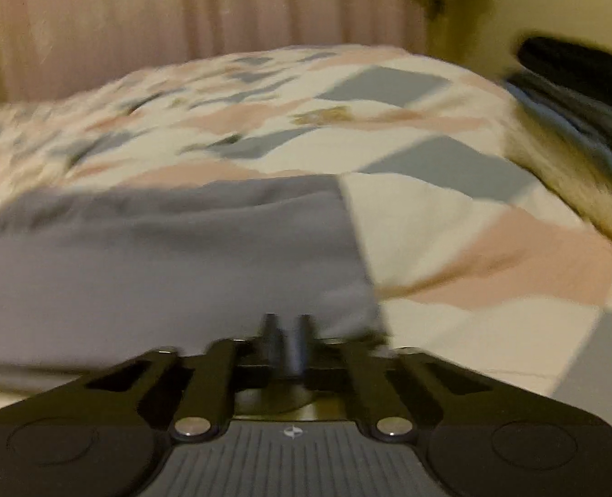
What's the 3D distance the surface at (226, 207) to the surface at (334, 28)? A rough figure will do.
Approx. 184 cm.

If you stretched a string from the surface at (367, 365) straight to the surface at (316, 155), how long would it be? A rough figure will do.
Approx. 29 cm.

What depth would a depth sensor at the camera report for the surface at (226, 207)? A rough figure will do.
Approx. 21 cm.

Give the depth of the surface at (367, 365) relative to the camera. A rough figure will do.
Approx. 8 cm.

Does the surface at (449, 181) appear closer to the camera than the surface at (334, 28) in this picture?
Yes.

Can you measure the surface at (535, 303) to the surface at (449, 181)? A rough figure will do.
Approx. 15 cm.

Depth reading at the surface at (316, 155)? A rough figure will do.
Approx. 34 cm.

